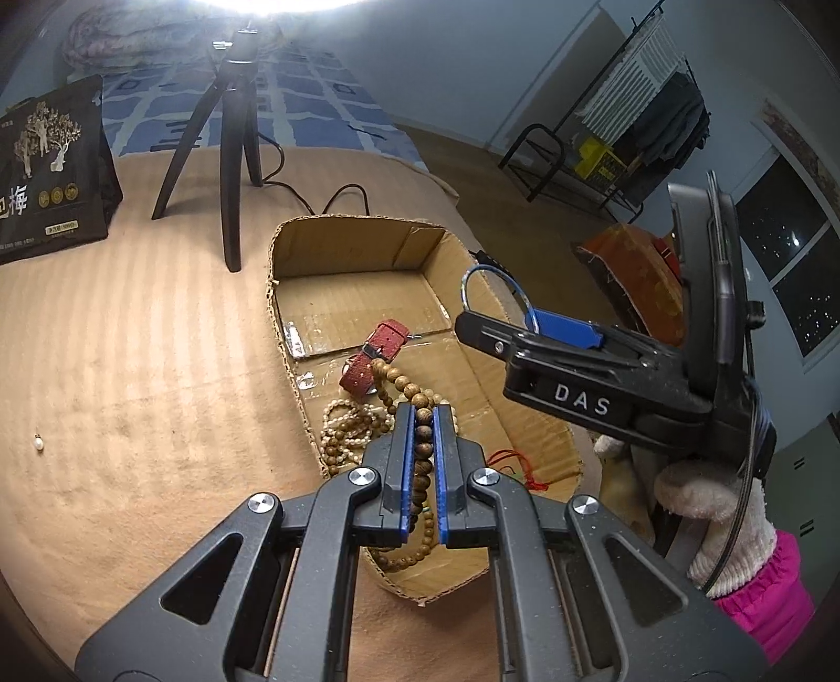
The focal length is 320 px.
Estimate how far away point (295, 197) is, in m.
0.33
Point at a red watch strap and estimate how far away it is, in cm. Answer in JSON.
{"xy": [389, 337], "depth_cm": 20.4}
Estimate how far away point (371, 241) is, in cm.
27.7
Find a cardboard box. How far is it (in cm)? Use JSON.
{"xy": [339, 273], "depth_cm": 28.8}
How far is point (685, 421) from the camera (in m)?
0.08
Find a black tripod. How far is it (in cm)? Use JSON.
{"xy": [234, 86], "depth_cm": 16.0}
